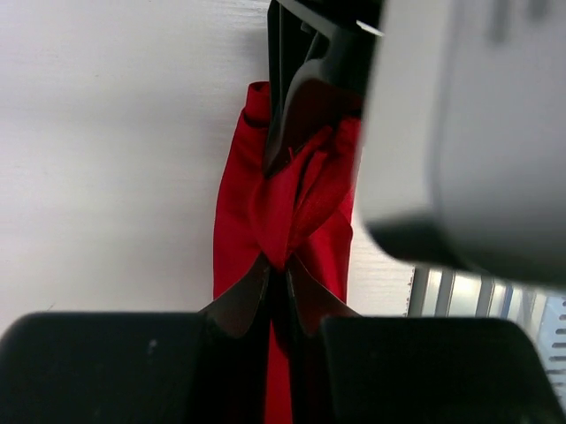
**Question:** I'm wondering how far the surface at (6, 269) is from the surface at (239, 184). (in centimeters) No need to be exact.
**Answer:** It's about 14 cm.

**Question:** I'm wondering how far the surface at (422, 272) is from the surface at (214, 15). (in centimeters) No need to be exact.
**Answer:** It's about 19 cm.

**Question:** I'm wondering how far the surface at (358, 261) is from the surface at (204, 298). (in centimeters) No need to be exact.
**Answer:** It's about 10 cm.

**Question:** So which is further, the surface at (358, 261) or the surface at (239, 184)?
**Answer:** I think the surface at (358, 261).

**Question:** Need depth of the surface at (6, 269) from the camera. (in centimeters) No need to be exact.
**Answer:** It's 19 cm away.

